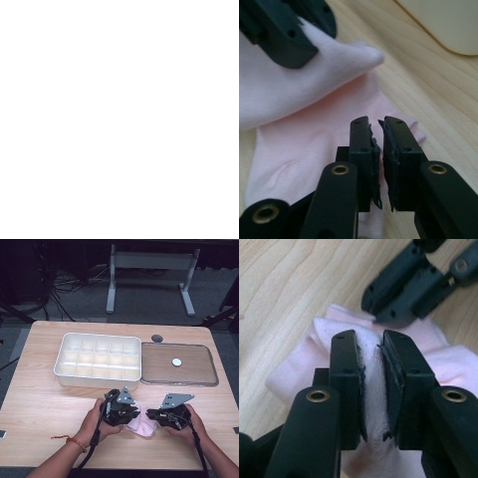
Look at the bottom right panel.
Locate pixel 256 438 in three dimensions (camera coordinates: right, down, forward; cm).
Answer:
(-5.2, 4.1, 13.8)

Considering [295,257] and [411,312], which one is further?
[295,257]

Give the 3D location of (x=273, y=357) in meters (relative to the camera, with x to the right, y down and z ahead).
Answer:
(-0.050, -0.001, 0.159)

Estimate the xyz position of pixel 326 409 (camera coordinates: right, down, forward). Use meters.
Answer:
(-0.008, 0.013, 0.069)

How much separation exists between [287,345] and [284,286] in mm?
46

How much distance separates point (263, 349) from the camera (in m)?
0.161

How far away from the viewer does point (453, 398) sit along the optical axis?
0.246 feet

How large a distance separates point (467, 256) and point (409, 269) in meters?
0.026

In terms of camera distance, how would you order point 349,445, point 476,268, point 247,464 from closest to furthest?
point 247,464, point 349,445, point 476,268

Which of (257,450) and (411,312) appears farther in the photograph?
(411,312)

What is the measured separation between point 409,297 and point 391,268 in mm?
18

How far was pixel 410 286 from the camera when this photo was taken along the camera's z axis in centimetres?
13.3

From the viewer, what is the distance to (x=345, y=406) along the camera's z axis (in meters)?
0.079

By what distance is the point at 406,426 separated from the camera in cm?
8.2

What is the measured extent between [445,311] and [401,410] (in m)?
0.127

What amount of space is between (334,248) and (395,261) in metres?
0.083

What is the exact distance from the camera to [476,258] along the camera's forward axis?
0.122 metres

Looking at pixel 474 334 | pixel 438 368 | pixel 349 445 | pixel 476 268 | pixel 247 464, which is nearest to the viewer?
pixel 247 464

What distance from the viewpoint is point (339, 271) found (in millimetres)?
195

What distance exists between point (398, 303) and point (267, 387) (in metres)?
0.084

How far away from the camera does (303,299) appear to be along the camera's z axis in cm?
18.0

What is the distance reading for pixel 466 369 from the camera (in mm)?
143

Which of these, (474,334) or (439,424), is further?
(474,334)
